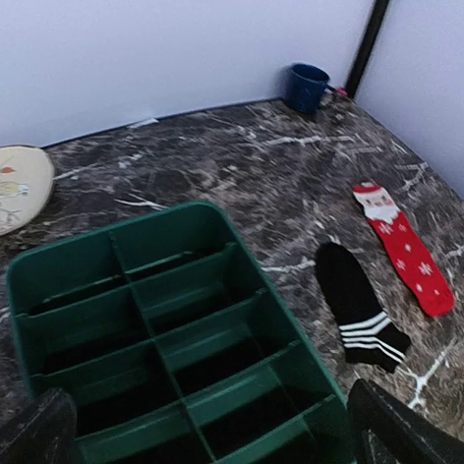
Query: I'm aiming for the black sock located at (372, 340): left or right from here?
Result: right
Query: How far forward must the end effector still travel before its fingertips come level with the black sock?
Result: roughly 0.216 metres
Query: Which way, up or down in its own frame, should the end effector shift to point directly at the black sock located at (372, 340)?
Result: down
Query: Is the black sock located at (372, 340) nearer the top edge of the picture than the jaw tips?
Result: yes
